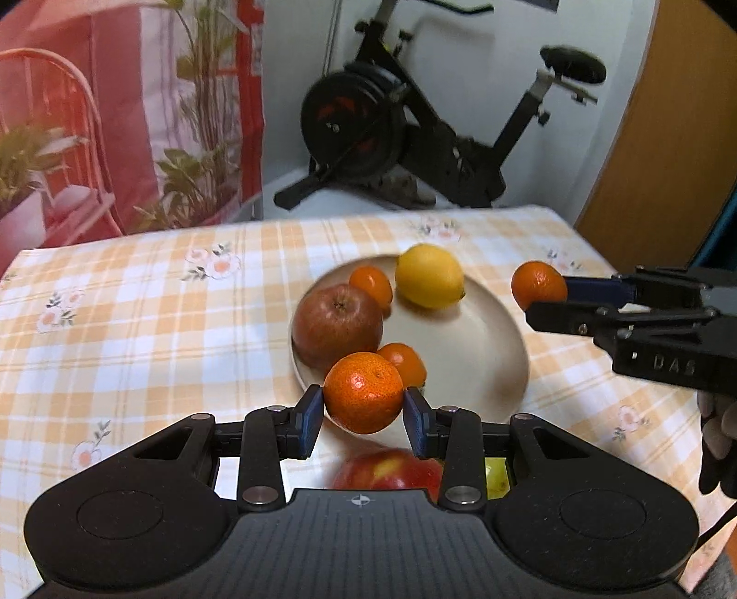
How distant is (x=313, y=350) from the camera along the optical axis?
0.234 m

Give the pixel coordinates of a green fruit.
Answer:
(495,474)

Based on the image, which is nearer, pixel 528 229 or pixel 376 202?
pixel 528 229

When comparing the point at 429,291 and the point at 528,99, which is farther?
the point at 528,99

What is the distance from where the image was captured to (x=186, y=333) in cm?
27.5

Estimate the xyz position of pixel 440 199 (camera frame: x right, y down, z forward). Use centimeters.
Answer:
(34.9, -48.9, 141.7)

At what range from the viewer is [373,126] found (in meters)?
1.131

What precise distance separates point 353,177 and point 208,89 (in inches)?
31.69

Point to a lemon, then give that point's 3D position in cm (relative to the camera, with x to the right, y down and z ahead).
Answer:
(430, 277), at (6.0, -3.0, 29.0)

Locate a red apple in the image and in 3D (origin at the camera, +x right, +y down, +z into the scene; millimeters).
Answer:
[392, 470], at (16, 80, 162)

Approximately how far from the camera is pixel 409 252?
29.7 centimetres

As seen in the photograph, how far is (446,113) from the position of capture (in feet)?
3.982

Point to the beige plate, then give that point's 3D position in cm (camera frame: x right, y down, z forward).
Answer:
(501, 350), at (12.6, 3.4, 28.7)

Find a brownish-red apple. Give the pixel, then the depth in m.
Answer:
(338, 329), 0.229 m

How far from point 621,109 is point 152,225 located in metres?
1.504

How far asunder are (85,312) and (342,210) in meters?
1.165

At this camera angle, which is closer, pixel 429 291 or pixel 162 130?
pixel 429 291

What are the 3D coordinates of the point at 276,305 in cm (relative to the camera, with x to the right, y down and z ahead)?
(-7.7, -0.6, 31.0)

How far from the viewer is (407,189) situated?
140.0 centimetres

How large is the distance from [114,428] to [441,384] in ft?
0.866

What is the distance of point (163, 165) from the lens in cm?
59.7

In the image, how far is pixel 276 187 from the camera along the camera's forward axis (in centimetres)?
139.4

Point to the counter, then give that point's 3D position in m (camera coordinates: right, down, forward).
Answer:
(138, 323), at (-0.208, 0.010, 0.275)
